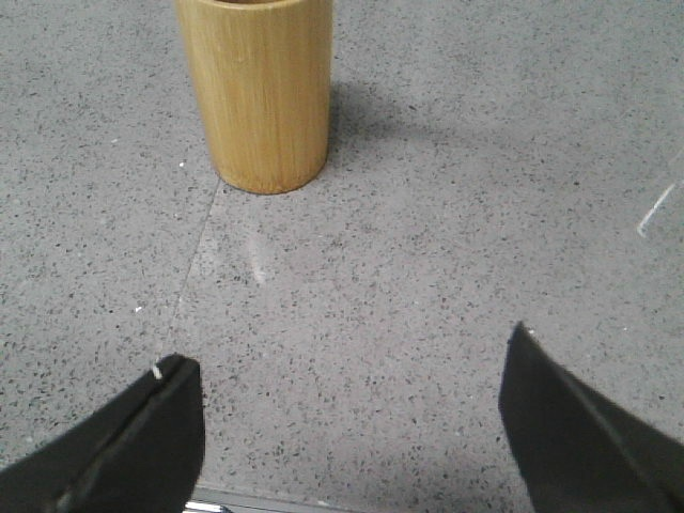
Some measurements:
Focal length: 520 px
What is the two-direction offset between the gripper axis and the tan bamboo holder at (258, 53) in metres?
Answer:
Adjust 0.043 meters to the left and 0.067 meters up.
distance from camera to the tan bamboo holder in metres?
Answer:
0.255 meters.
